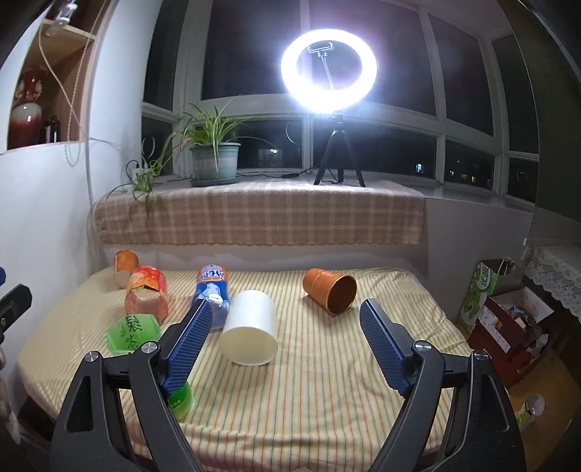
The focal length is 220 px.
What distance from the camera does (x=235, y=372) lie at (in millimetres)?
250

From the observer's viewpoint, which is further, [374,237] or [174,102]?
[174,102]

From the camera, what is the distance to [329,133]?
112.1 cm

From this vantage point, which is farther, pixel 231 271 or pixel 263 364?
pixel 231 271

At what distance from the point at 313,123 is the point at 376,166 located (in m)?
0.446

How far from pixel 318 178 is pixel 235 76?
0.989 meters

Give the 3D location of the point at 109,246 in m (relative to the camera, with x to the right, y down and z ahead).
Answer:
(-0.539, 0.016, 0.525)

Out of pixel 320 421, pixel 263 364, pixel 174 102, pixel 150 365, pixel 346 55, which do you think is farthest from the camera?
pixel 174 102

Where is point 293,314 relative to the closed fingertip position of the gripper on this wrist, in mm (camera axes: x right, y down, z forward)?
(11, 90, 242)

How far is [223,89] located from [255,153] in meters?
0.448

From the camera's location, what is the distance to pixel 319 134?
112.1cm

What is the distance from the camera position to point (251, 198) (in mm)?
482

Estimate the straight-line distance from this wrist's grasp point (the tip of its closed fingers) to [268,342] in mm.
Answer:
149

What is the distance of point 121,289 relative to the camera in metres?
0.405

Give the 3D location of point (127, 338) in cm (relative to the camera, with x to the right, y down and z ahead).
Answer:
(-16.2, 9.9, 16.9)

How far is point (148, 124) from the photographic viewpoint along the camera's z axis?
792 millimetres

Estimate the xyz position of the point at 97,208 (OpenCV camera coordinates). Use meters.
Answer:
(-0.561, -0.097, 0.483)

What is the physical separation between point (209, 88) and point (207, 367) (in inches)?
52.94

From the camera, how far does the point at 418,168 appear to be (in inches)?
47.31

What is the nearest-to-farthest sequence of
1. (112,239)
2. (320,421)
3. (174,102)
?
(320,421) → (112,239) → (174,102)

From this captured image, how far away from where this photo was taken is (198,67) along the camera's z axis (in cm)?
93.7

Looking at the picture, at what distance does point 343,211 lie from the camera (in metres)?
0.490

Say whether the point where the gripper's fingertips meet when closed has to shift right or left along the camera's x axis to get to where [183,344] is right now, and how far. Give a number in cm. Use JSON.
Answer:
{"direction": "left", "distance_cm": 4.5}

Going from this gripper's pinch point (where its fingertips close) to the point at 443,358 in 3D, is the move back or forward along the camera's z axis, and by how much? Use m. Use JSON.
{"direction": "back", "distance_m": 0.068}

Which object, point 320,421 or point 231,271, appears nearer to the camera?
point 320,421

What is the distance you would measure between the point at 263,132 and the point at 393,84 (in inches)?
34.98

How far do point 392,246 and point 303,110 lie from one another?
35.70 inches
